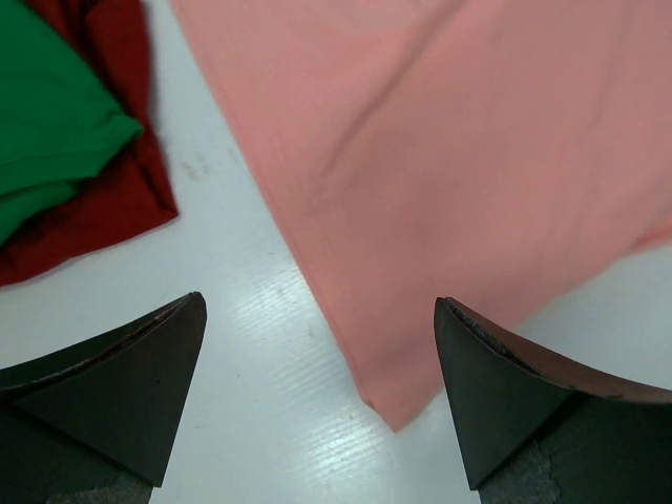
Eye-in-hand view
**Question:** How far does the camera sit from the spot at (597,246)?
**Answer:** Approximately 29.3 centimeters.

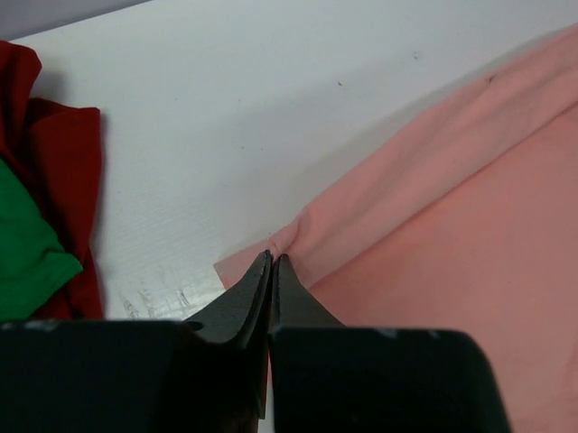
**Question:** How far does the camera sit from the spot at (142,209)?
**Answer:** Approximately 27.9 centimeters.

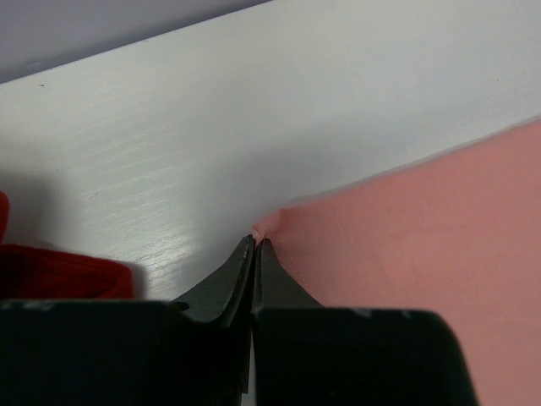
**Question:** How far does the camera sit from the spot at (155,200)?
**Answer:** Approximately 15.2 centimeters.

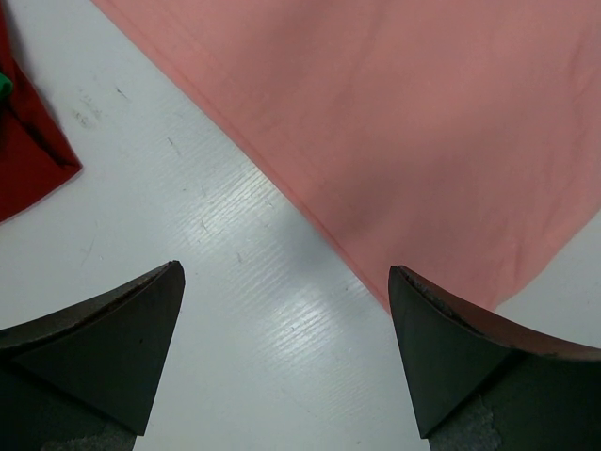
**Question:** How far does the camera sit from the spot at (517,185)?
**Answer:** Approximately 27.0 centimeters.

